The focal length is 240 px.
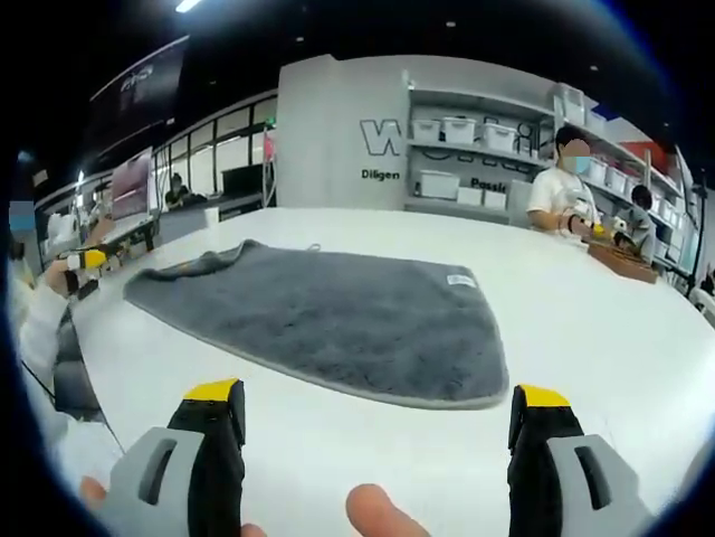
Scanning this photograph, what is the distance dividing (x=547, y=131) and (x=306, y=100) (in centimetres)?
298.6

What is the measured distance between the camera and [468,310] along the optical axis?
1.018ft

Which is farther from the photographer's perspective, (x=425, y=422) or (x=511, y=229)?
(x=511, y=229)

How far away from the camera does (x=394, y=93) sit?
2141 millimetres

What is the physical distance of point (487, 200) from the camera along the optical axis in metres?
2.074

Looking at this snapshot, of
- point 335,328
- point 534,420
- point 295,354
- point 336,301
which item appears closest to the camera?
point 534,420

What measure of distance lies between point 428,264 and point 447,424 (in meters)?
0.342

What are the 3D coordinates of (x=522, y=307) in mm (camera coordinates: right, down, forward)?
(248, 46, 326)

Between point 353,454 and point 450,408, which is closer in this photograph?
point 353,454

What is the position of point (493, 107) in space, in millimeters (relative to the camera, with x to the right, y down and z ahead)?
(1281, -1775, 1732)

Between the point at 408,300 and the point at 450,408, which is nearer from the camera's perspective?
the point at 450,408

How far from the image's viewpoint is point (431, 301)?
0.332 meters

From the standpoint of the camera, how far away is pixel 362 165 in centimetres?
260.1

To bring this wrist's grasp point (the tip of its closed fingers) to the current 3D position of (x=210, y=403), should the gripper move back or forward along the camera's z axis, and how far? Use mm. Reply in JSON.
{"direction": "back", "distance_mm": 57}

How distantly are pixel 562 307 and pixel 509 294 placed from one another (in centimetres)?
11.2

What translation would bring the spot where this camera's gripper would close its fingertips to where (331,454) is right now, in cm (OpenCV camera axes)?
(-4.0, 7.4, 0.9)

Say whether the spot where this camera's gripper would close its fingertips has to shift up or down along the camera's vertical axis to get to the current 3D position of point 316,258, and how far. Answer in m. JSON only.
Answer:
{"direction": "up", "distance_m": 0.096}

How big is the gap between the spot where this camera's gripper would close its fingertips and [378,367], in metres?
0.096

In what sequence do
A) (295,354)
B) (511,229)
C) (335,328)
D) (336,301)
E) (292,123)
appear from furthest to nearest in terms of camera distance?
(292,123) → (511,229) → (336,301) → (335,328) → (295,354)

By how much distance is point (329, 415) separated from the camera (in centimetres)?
17.1

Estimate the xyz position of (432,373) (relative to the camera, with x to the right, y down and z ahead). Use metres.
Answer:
(0.060, 0.091, 0.209)

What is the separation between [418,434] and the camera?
6.09 inches

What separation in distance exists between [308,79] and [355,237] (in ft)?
9.582

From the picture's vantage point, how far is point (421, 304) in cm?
32.4

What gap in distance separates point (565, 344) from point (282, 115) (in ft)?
11.035

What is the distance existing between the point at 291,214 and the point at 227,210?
5.977 ft

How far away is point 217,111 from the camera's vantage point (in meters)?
2.883
